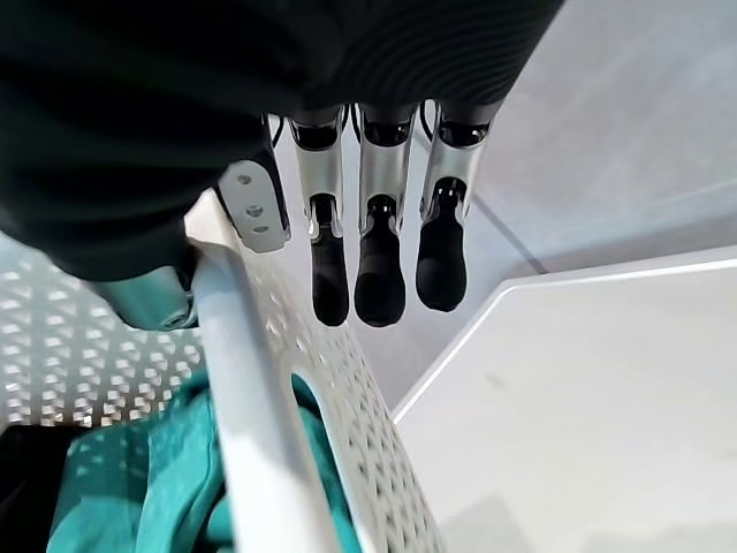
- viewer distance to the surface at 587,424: 247 millimetres
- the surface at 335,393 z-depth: 129 millimetres
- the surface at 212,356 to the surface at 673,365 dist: 286 millimetres
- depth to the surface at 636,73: 296 millimetres
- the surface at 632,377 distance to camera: 250 millimetres
